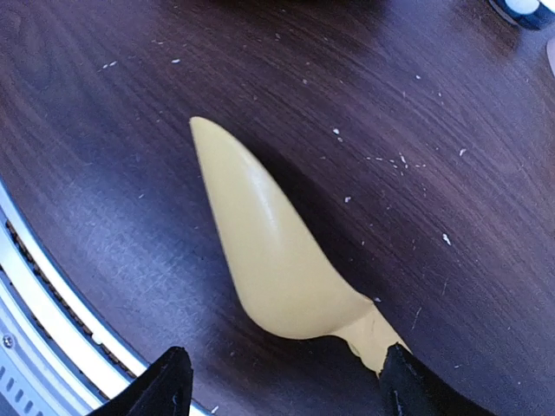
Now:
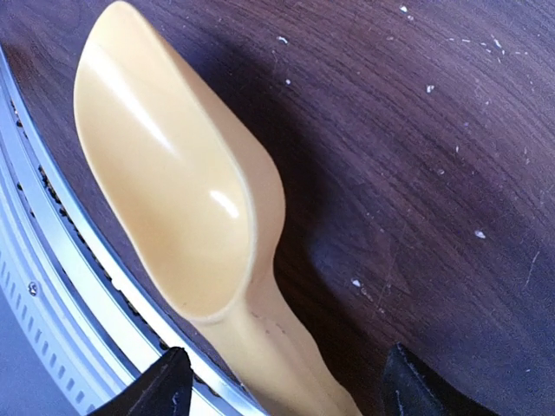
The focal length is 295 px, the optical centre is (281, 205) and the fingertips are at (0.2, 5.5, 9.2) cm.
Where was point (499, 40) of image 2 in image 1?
[405, 156]
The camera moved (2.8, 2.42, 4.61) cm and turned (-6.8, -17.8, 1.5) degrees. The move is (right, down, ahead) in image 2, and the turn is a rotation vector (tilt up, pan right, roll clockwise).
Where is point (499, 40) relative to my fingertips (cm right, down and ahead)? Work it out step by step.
In image 1: (405, 156)
Lens distortion: too large to triangulate
Depth by eye ≈ 9.9 cm
Right of the camera ≈ 10.5 cm
Down from the camera ≈ -8.0 cm
Offset = (right, down, depth) - fingertips = (10.5, -8.0, 9.9) - (0.2, 5.5, 9.2) = (10.3, -13.5, 0.7) cm
Between the fingers? no
